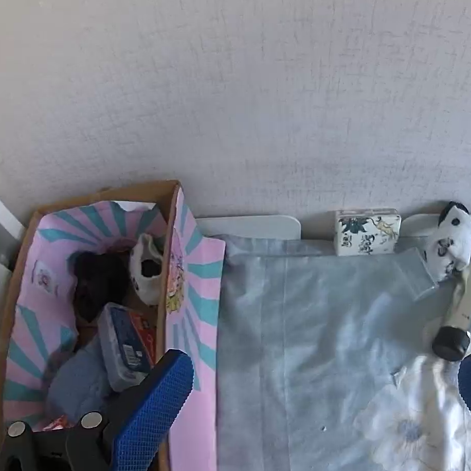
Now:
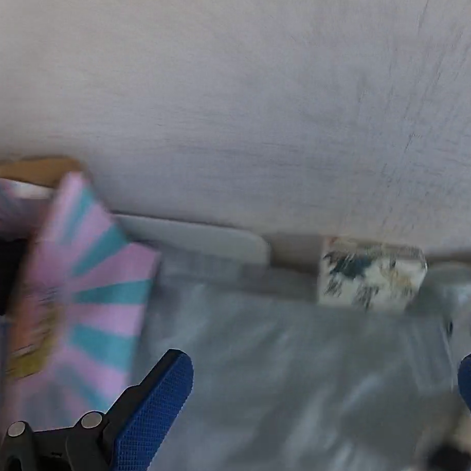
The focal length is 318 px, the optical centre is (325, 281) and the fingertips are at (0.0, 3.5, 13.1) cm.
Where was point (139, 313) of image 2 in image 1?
[219, 284]
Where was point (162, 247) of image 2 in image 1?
[227, 237]
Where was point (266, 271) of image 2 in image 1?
[299, 243]
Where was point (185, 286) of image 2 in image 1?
[248, 259]
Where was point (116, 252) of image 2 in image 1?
[199, 244]
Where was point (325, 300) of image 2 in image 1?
[342, 250]
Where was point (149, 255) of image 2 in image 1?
[221, 244]
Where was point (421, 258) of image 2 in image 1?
[396, 214]
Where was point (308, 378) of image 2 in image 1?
[342, 302]
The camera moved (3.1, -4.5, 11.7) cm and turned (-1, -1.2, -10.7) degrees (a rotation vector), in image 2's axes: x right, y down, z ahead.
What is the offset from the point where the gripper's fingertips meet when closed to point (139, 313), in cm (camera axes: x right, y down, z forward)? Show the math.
Match in image 1: (219, 284)
Lens distortion: too large to triangulate
Estimated depth ≈ 19.6 cm
Right of the camera ≈ -13.2 cm
Down from the camera ≈ 2.3 cm
Offset = (right, down, depth) − fingertips = (-13.2, 2.3, 19.6) − (0.0, 3.5, 13.1) = (-13.2, -1.2, 6.5) cm
Between the fingers? no
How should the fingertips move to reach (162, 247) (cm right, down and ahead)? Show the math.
Match in image 1: (227, 237)
Lens distortion: too large to triangulate
Estimated depth ≈ 21.0 cm
Right of the camera ≈ -12.0 cm
Down from the camera ≈ -2.5 cm
Offset = (right, down, depth) − fingertips = (-12.0, -2.5, 21.0) − (0.0, 3.5, 13.1) = (-12.0, -6.0, 7.9) cm
Between the fingers? no
